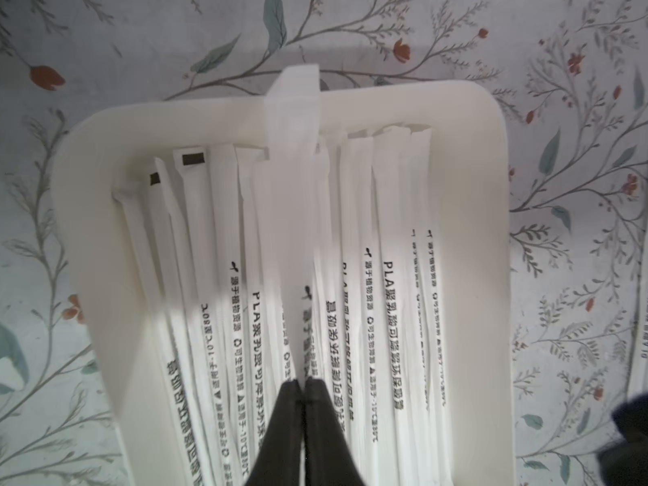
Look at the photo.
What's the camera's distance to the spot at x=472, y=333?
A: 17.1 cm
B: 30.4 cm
A: 17.1 cm
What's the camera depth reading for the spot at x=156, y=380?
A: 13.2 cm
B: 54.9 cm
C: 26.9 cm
A: 13.2 cm
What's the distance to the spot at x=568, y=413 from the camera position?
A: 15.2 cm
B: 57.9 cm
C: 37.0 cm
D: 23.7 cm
D: 23.7 cm
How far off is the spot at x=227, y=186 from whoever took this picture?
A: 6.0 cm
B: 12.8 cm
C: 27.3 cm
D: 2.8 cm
B: 12.8 cm
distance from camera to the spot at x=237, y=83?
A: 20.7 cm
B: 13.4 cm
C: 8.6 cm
B: 13.4 cm
